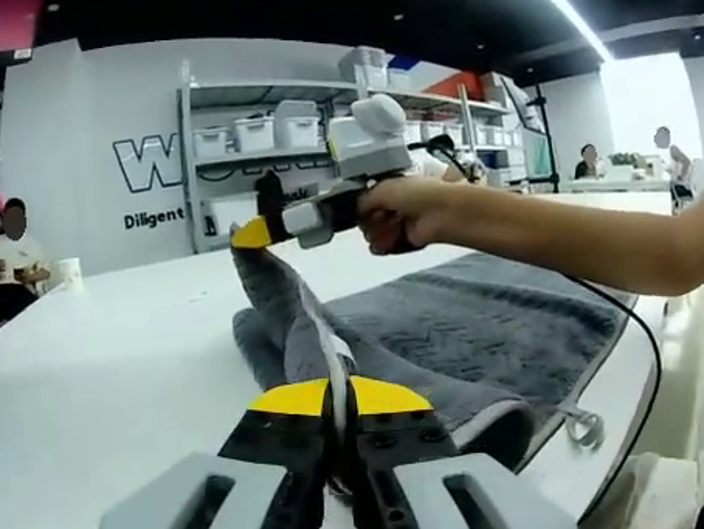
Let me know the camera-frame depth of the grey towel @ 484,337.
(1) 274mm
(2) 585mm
1
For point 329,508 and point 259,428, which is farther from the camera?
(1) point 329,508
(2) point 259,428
1
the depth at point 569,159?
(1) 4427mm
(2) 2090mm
1
